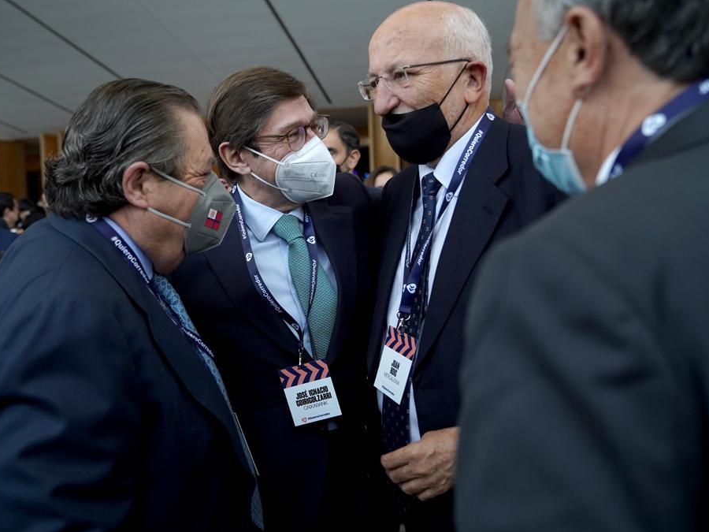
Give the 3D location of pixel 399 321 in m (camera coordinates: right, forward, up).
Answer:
(0.12, 1.70, -0.15)

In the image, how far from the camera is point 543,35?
2.48 ft

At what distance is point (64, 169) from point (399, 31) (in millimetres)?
943

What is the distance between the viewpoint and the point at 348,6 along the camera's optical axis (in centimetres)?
540

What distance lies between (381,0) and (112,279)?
470 centimetres

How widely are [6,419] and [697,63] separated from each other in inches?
43.5

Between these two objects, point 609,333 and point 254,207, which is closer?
point 609,333

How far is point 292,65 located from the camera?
6809 millimetres

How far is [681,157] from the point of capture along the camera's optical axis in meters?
0.62

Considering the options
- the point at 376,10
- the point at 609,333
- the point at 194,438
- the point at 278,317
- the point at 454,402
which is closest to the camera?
the point at 609,333

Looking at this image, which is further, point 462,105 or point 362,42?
point 362,42

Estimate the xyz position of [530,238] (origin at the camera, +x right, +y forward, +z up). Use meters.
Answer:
(0.16, 0.58, 0.02)

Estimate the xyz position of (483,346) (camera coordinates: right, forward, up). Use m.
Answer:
(0.12, 0.59, -0.07)

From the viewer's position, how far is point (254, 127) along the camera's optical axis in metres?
1.93

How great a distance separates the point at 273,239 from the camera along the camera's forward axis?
1.98 m

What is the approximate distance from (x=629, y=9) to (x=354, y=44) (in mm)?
6033

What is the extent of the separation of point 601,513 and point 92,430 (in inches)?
33.0

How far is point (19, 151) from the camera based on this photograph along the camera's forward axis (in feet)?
33.8

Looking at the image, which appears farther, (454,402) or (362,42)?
(362,42)

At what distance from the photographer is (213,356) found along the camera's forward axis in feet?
5.78

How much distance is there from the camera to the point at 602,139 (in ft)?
2.41

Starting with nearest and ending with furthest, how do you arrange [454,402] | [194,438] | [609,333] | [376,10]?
[609,333]
[194,438]
[454,402]
[376,10]

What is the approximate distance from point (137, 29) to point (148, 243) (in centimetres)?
497
